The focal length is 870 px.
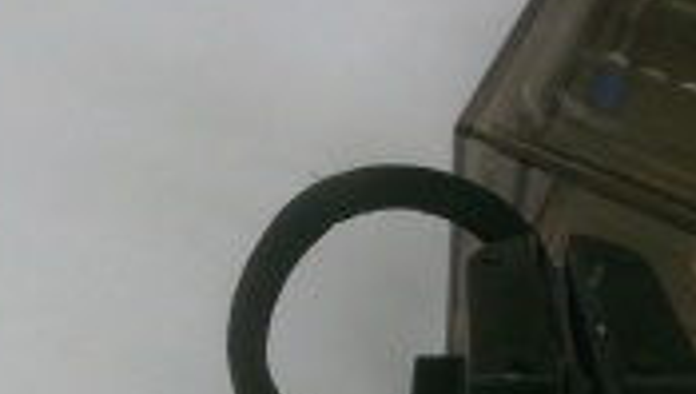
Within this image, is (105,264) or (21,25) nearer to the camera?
(105,264)

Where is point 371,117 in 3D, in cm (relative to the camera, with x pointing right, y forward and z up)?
(0.8, 24.7, 2.2)

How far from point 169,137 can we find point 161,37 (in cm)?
3.5

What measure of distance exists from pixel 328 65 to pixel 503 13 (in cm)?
5.5

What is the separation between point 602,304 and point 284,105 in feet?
0.57

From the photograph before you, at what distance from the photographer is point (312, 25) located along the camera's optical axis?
265mm

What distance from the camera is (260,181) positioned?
0.785 feet

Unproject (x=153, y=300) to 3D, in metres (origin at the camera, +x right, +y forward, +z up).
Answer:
(-0.048, 0.224, -0.026)

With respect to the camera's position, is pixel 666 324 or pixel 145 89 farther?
pixel 145 89

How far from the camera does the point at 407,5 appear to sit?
0.872 ft

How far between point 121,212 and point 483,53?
111 mm

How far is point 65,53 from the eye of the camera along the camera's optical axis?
266 millimetres

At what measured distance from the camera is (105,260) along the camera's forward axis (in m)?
0.23

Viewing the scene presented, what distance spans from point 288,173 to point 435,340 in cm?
6.3

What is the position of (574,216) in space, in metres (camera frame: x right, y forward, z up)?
(0.028, 0.103, -0.002)

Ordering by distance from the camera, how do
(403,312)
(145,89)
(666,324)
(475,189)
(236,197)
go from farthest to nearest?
(145,89) > (236,197) > (403,312) > (475,189) > (666,324)

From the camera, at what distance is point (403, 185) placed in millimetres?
110

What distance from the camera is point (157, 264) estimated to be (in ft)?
0.75

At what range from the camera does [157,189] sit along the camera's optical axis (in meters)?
0.24

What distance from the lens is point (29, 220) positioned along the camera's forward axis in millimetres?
239

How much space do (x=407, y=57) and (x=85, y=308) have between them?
11.2 centimetres

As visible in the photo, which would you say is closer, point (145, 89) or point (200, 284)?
point (200, 284)

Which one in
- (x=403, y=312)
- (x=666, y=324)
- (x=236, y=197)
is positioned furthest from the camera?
(x=236, y=197)
